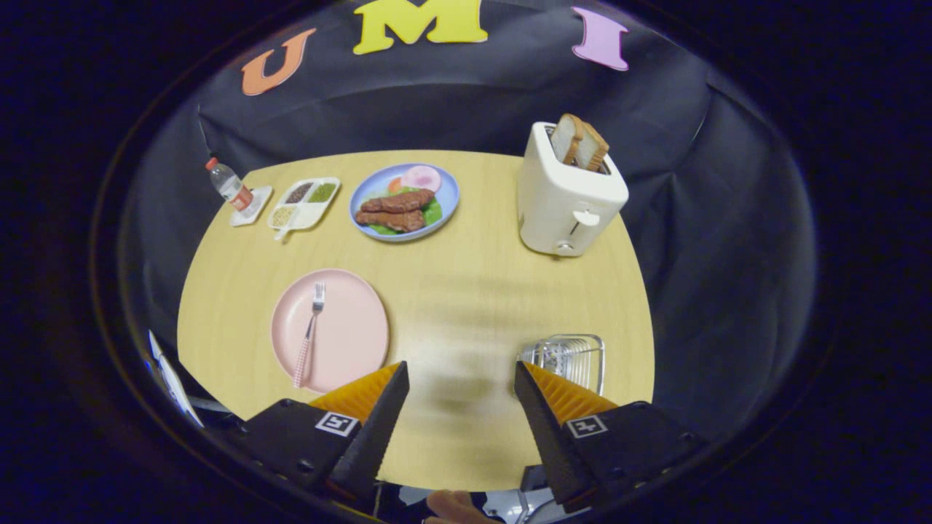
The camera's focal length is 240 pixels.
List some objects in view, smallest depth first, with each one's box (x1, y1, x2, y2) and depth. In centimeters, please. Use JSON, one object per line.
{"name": "bread slice", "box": [550, 114, 585, 165], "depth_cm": 27.0}
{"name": "bread slice", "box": [575, 122, 609, 171], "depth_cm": 27.5}
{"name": "white toaster", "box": [517, 122, 628, 256], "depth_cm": 28.1}
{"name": "pink plate", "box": [271, 269, 388, 393], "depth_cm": 29.0}
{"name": "fork", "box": [293, 282, 325, 388], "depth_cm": 31.4}
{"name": "brown cooked meat", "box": [355, 209, 425, 232], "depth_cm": 36.5}
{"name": "brown cooked meat", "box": [361, 189, 434, 213], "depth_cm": 37.8}
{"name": "white divided sauce dish", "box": [267, 177, 341, 230], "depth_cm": 38.0}
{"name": "blue plate", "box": [349, 163, 459, 242], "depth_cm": 42.8}

